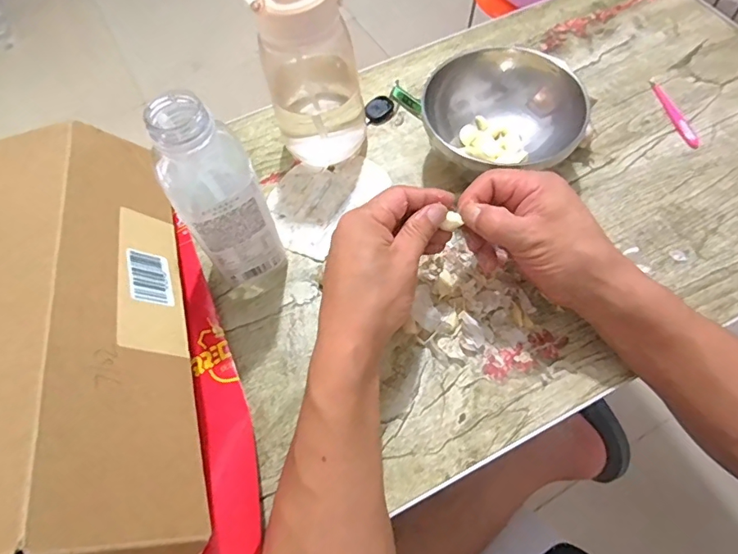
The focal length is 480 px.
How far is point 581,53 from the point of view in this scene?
21.87 inches

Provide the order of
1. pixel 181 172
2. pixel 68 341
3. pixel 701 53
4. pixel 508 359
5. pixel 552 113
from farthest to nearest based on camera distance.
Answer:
pixel 701 53
pixel 552 113
pixel 508 359
pixel 181 172
pixel 68 341

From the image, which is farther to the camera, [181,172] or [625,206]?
[625,206]

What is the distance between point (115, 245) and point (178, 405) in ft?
0.444

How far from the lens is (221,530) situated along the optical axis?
0.939 feet

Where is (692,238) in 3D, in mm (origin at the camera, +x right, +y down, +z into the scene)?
(292, -35, 433)

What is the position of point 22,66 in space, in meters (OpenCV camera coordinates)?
(-1.221, -0.740, 1.687)

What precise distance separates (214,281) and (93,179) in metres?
0.125

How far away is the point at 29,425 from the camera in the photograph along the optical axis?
0.758 feet

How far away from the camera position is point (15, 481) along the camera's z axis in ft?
0.703

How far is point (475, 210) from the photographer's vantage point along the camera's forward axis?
13.95 inches

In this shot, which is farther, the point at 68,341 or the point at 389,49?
the point at 389,49

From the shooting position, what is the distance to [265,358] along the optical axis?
0.402 metres

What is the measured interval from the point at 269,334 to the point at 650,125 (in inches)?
17.26

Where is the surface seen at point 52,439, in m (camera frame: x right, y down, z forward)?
(-0.151, 0.078, 0.229)

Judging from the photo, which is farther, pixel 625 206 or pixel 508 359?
pixel 625 206

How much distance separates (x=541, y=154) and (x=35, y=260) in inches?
15.89

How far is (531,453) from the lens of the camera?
53.2cm

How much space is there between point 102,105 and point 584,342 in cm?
169.4

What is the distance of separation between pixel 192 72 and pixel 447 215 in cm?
164.4

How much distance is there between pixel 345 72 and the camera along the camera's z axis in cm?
45.2

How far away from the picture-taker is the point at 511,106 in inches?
18.23

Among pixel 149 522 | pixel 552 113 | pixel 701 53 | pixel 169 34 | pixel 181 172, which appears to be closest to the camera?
pixel 149 522
